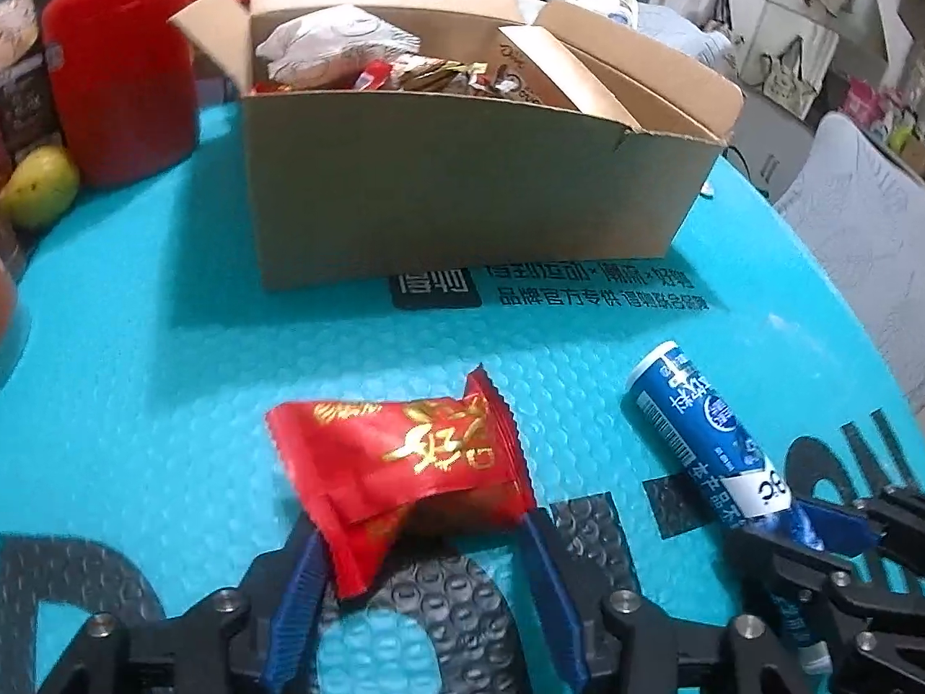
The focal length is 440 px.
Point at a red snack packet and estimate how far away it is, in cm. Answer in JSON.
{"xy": [436, 466], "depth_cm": 10.9}
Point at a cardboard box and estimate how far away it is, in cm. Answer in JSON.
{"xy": [376, 183], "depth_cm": 14.3}
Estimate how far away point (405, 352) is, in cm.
16.4
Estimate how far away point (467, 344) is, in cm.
17.0
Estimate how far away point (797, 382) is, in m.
0.193
